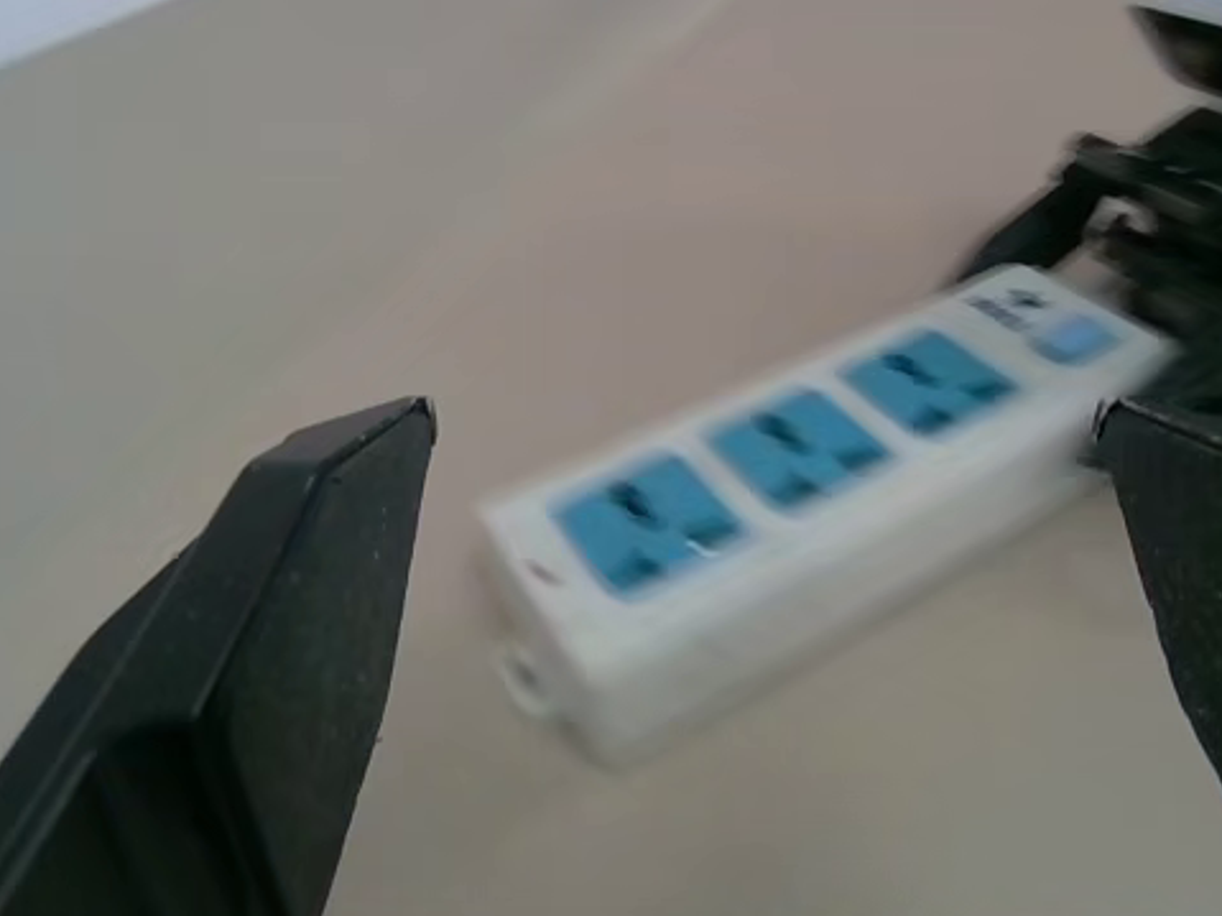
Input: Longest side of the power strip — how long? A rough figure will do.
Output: I'd put the power strip at 8 in.
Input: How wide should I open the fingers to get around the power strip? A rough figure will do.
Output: Best guess: 3 in.
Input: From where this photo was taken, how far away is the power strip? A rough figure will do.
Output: The camera is 9 in from the power strip.
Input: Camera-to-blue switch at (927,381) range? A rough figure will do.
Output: 11 in or so.
